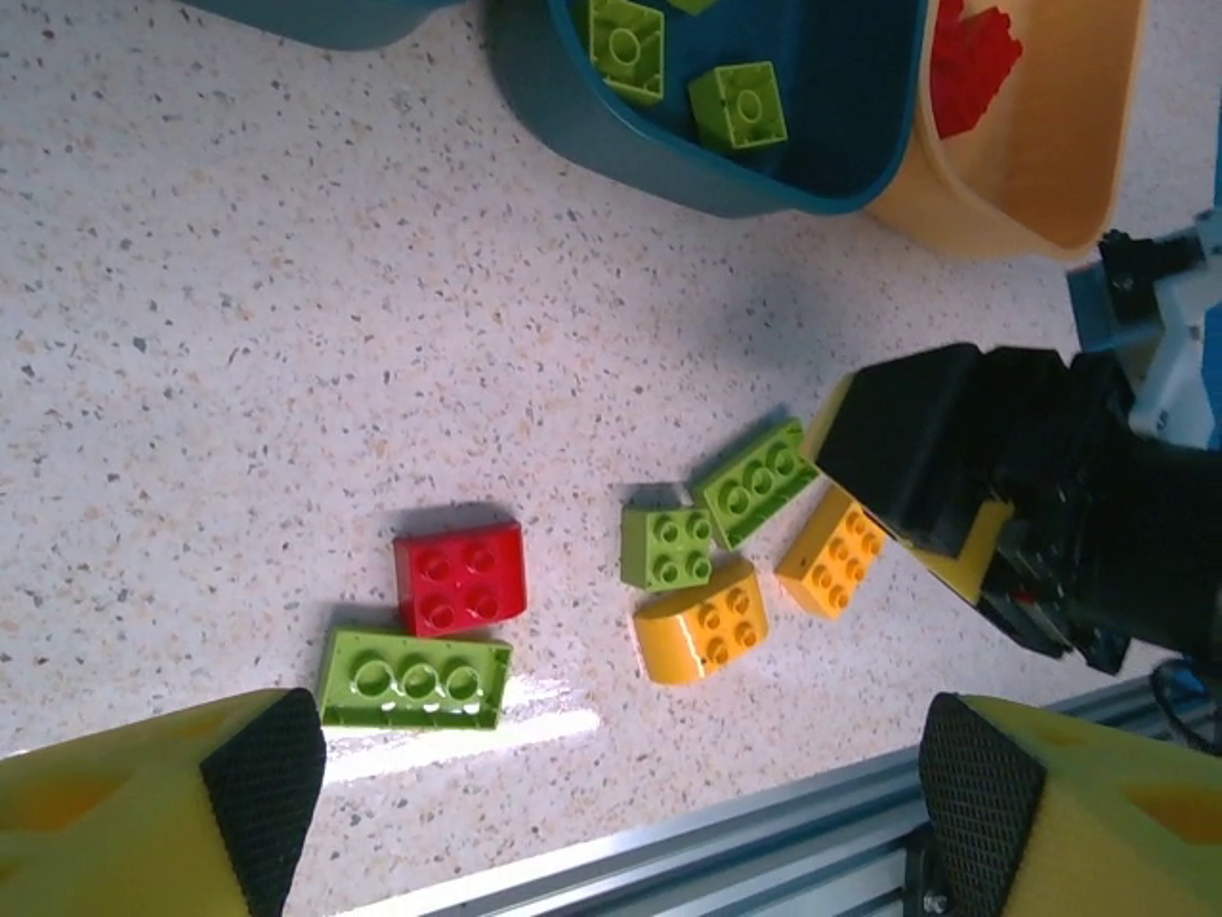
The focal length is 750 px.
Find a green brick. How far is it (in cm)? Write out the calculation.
Location: (388, 679)
Endpoints: (323, 675), (503, 692)
Span in pixels = √((503 − 323)² + (692 − 675)²) = 181 px
Real span ≈ 6.5 cm
Depth = focal length × real span / span in pixels = 750 × 6.5 / 181 = 26.9 cm
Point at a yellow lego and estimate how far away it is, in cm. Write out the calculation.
Location: (694, 631)
Endpoints: (644, 657), (760, 599)
Span in pixels = √((760 − 644)² + (657 − 599)²) = 130 px
Real span ≈ 5.7 cm
Depth = focal length × real span / span in pixels = 750 × 5.7 / 130 = 32.9 cm
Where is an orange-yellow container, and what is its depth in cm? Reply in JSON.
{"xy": [1024, 182], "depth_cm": 41.6}
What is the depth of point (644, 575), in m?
0.294
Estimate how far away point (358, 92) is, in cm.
24.6
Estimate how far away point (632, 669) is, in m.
0.315
